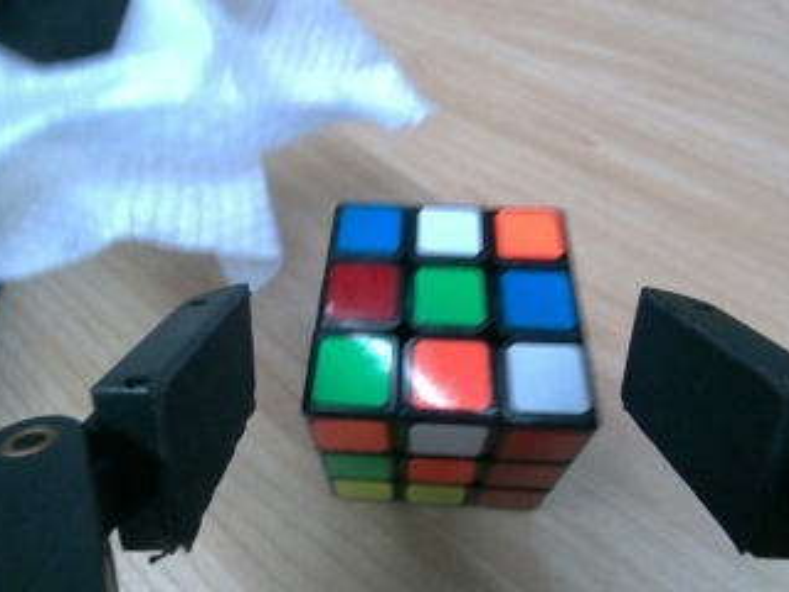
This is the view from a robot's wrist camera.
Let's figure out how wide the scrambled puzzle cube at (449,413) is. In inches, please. 2.1 in
